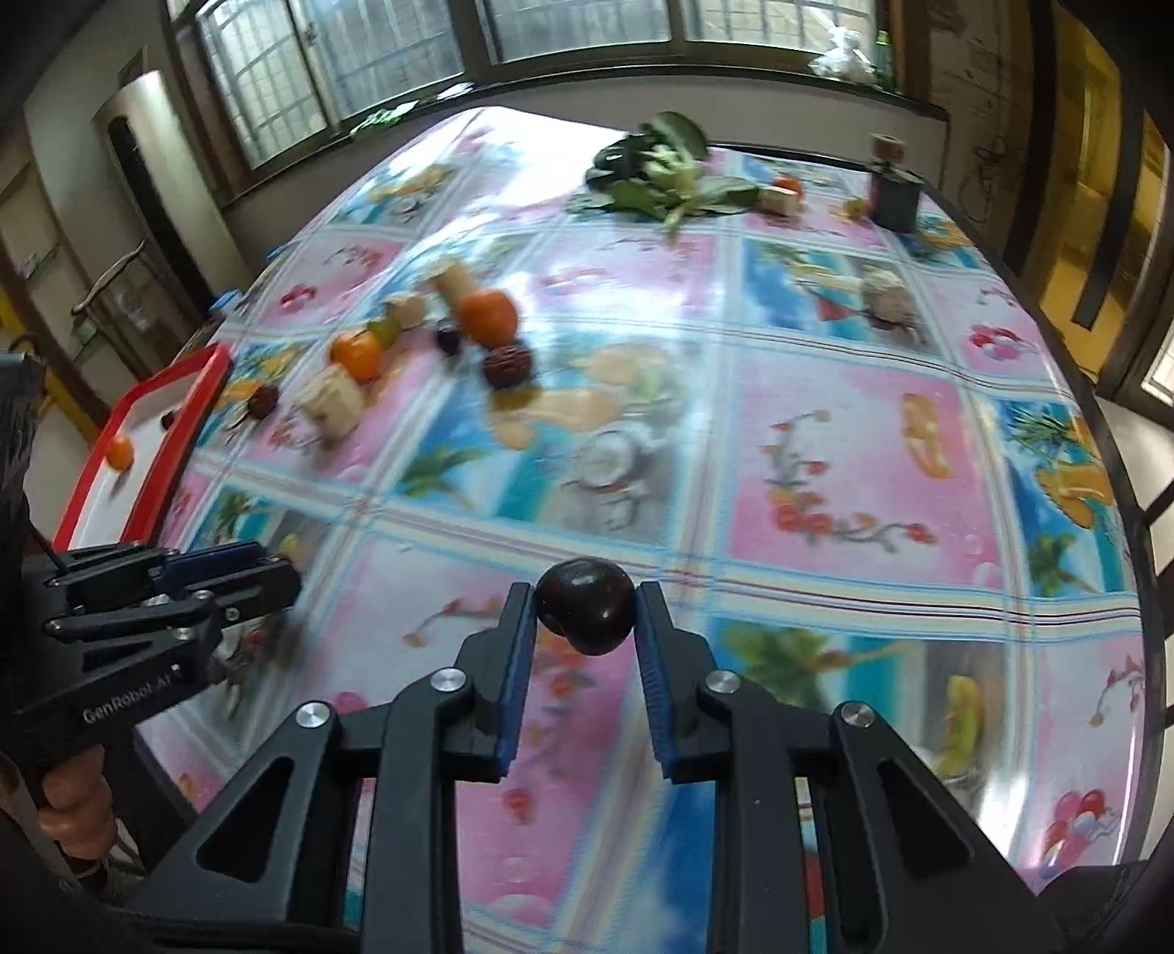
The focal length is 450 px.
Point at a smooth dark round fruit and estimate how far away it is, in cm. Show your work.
Position in the image: (585, 597)
Endpoints: (562, 636), (615, 564)
Size in the image = √((615 − 562)² + (636 − 564)²) = 89 px
True size ≈ 2.4 cm
Distance from the camera = focal length × true size / size in the image = 450 × 2.4 / 89 = 12.1 cm
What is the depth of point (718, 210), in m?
0.33
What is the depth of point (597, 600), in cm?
11.1
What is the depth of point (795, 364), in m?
0.21
